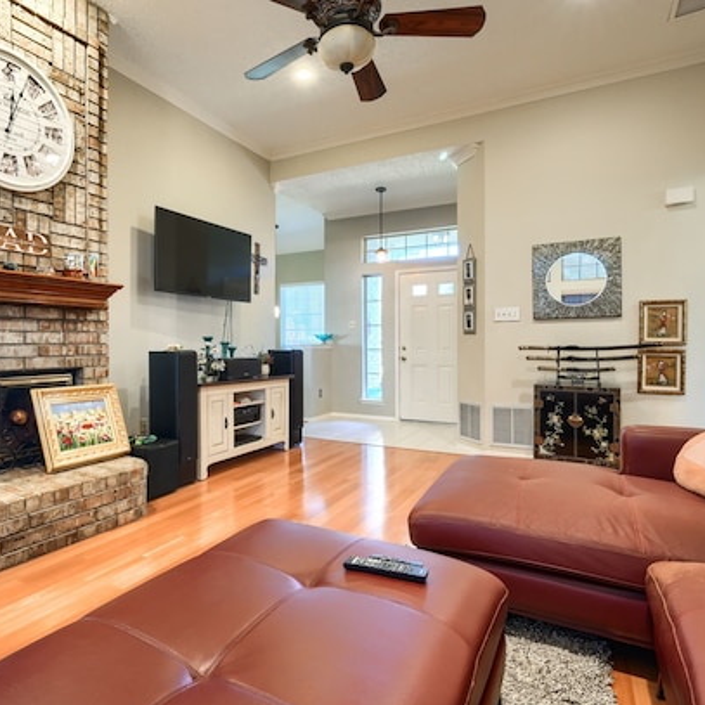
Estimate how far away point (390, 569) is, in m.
1.232
